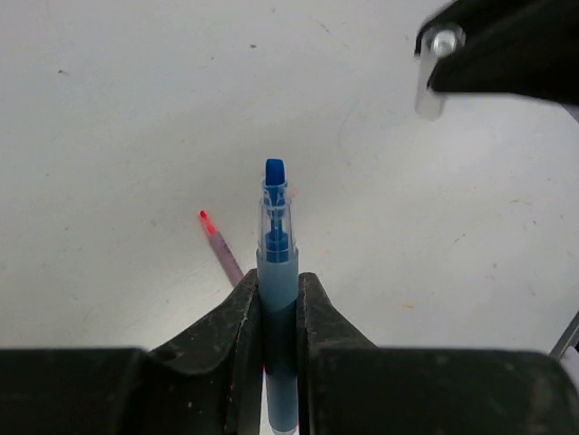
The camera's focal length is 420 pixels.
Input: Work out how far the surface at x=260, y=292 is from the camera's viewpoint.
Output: 4.6in.
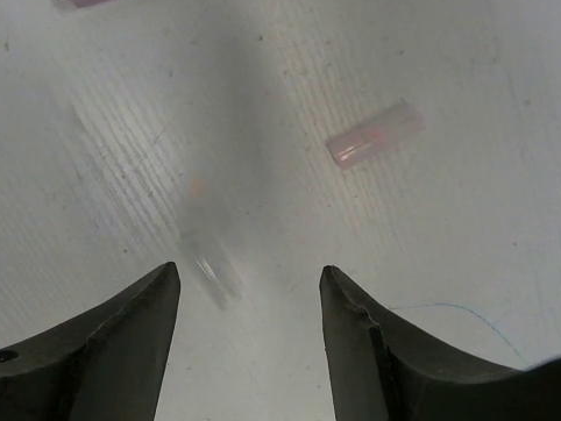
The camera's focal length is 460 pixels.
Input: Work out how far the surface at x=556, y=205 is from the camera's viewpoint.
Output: 8.6in.
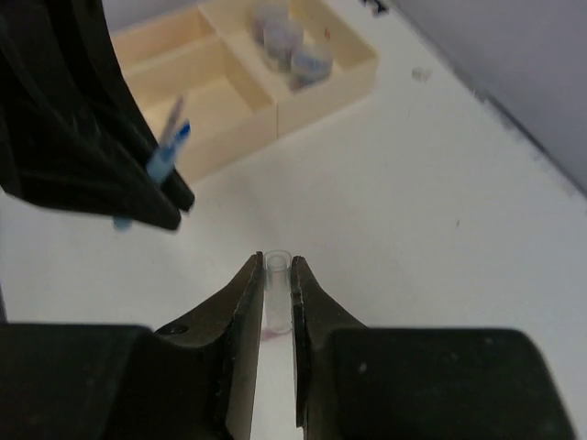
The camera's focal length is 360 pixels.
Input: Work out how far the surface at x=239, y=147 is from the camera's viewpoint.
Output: 18.6in.
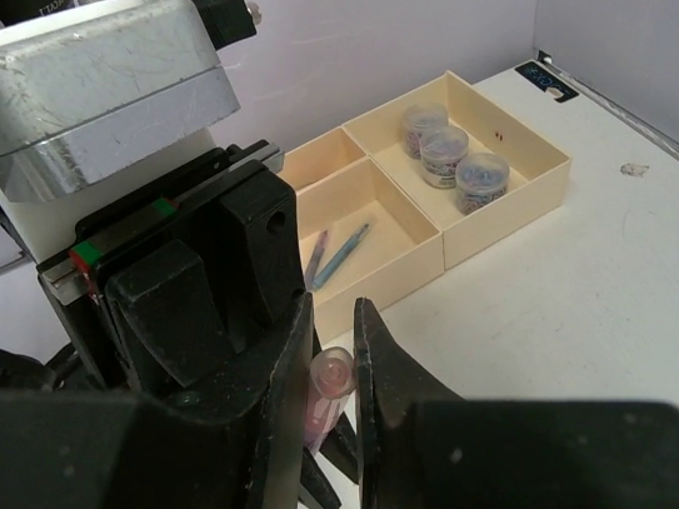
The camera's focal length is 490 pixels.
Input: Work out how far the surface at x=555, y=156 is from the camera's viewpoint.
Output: 19.6in.
